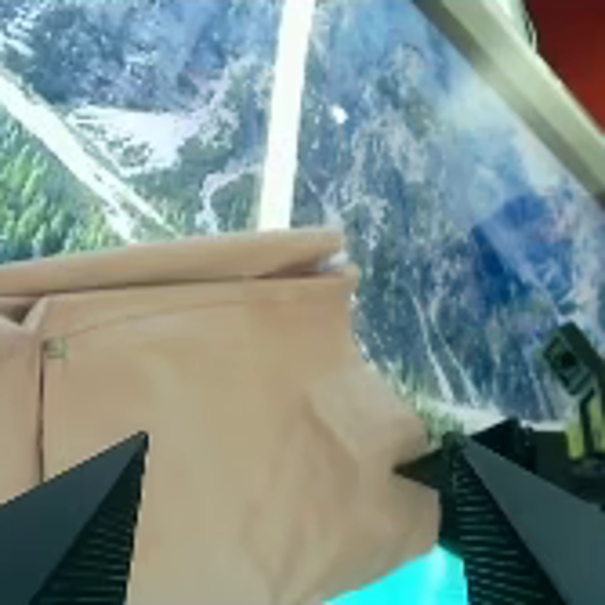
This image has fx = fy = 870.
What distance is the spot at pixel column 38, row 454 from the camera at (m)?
0.396 m.
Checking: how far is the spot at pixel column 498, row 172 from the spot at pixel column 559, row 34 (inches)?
Straight line: 82.9 in.
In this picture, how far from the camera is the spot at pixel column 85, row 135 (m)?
It's about 0.489 m away.
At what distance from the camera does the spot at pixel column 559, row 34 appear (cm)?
280.0 cm.
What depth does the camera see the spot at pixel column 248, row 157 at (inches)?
The camera is 23.5 in from the spot at pixel column 248, row 157.
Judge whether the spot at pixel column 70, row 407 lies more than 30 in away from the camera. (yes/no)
no
